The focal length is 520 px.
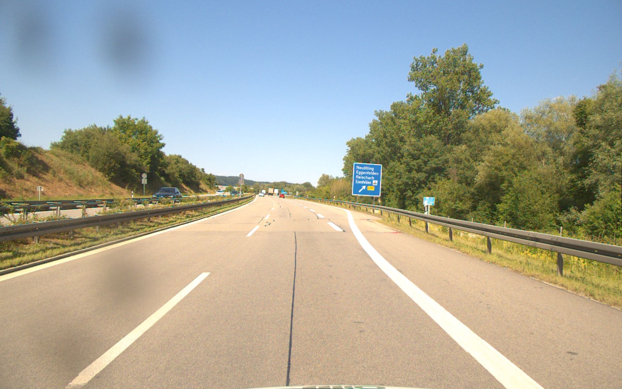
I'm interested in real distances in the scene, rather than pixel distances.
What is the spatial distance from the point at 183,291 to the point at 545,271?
6893 mm

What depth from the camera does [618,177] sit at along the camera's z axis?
3379cm

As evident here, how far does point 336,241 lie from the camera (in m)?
17.1

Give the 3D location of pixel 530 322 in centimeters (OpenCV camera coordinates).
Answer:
(257, 150, 627)

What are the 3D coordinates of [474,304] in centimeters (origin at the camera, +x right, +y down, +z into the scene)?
(223, 151, 736)

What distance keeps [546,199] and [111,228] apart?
3488 centimetres

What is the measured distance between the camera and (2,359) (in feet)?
16.2

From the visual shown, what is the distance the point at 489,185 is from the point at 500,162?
1350 cm

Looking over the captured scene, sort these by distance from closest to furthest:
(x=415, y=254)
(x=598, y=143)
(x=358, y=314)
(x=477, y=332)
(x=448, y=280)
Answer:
(x=477, y=332)
(x=358, y=314)
(x=448, y=280)
(x=415, y=254)
(x=598, y=143)

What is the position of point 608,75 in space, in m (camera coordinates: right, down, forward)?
(19.95, -7.57, 35.70)

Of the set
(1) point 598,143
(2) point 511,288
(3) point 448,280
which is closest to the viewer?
(2) point 511,288

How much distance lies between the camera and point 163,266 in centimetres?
1113

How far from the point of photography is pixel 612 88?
3546 centimetres

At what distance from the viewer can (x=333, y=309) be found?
705cm

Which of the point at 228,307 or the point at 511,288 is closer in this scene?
the point at 228,307

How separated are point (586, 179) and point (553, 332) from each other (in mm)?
34604

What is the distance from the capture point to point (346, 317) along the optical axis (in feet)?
21.3

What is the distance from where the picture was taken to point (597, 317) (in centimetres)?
660

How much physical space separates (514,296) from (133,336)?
556 centimetres

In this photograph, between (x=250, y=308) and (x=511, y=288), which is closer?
(x=250, y=308)

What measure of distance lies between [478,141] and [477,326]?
6264 centimetres

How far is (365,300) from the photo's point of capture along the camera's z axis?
7650mm

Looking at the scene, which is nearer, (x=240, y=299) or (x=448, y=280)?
(x=240, y=299)
